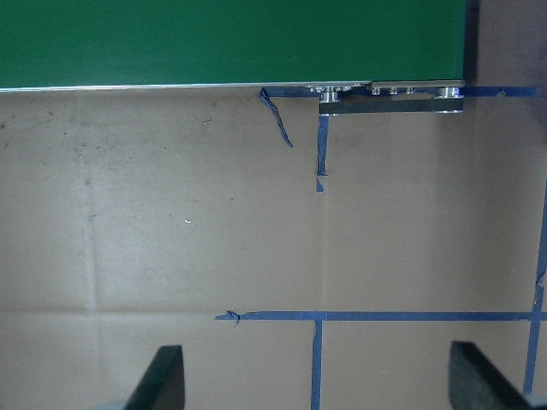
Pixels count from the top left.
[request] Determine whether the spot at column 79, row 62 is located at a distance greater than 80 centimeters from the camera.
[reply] no
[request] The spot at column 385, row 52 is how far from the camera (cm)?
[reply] The depth of the spot at column 385, row 52 is 36.3 centimeters.
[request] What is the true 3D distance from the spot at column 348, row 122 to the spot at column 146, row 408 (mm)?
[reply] The spot at column 348, row 122 and the spot at column 146, row 408 sit about 376 millimeters from each other.
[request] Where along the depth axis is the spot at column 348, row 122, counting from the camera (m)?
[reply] In this image, the depth of the spot at column 348, row 122 is roughly 0.445 meters.
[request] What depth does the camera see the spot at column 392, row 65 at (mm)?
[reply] The spot at column 392, row 65 lies at roughly 364 millimeters from the camera.
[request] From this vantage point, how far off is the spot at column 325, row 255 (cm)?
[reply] Looking through the camera, the spot at column 325, row 255 is about 47.3 centimeters away.
